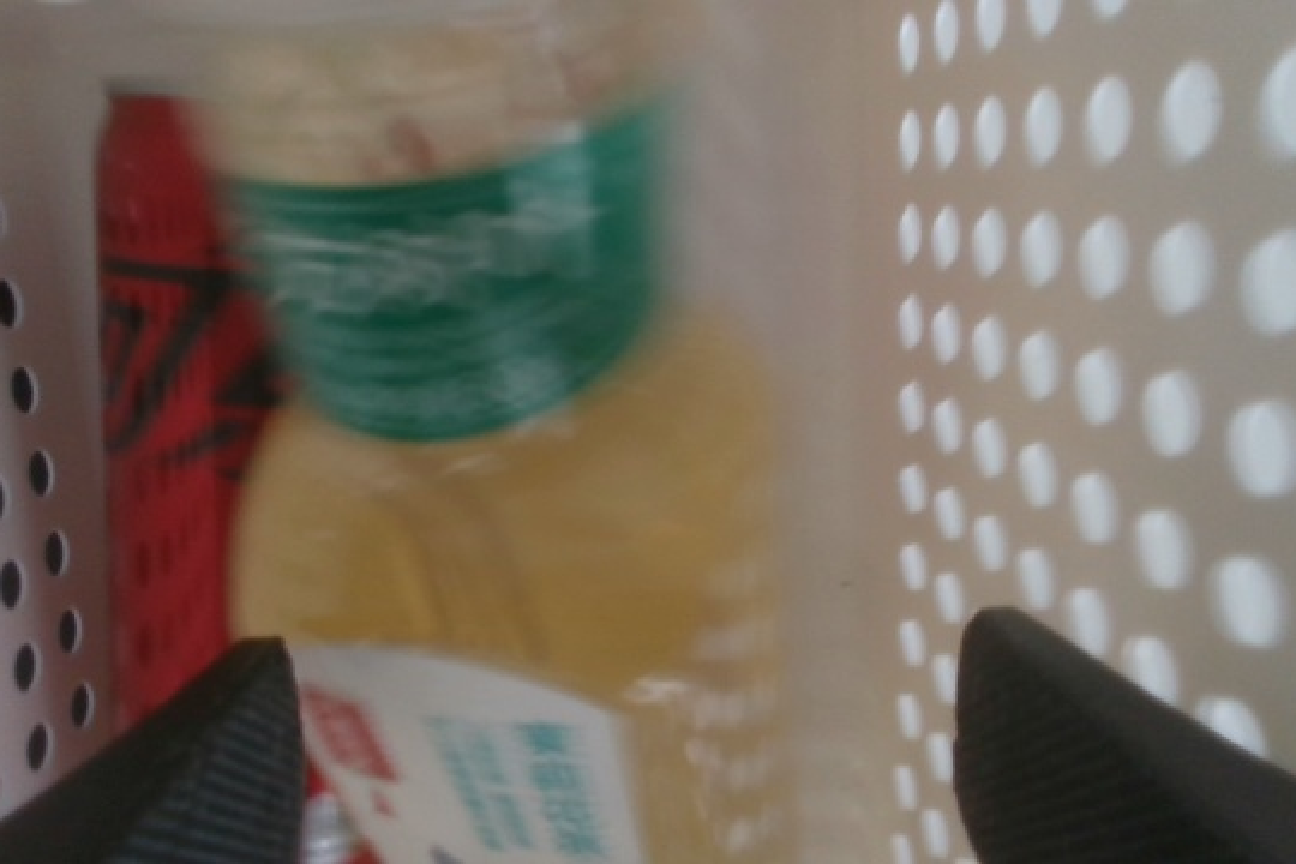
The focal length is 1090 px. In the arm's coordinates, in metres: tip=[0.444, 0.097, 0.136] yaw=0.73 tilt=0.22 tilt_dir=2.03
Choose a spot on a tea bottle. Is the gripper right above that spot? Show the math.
Tea bottle: pixel (529, 457)
Spot straight below the gripper: (601, 544)
Error right in the image: about -0.012 m
Error up in the image: about 0.016 m
Image right, in the arm's axes = (cos(yaw), sin(yaw)) = (cos(0.73), sin(0.73)) = (0.745, 0.667)
Image up, in the arm's axes = (-sin(yaw), cos(yaw)) = (-0.667, 0.745)
Move = error right * image right + error up * image up = -0.012 * (0.745, 0.667) + 0.016 * (-0.667, 0.745) = (-0.020, 0.004) m
Target = tip + move = (0.444, 0.097) + (-0.020, 0.004) = (0.424, 0.101) m
Distance to move = sqrt((-0.020)^2 + 0.004^2) = 0.02040 m
Lined up (within 0.02 m)? 0.02040 >= 0.02, so no
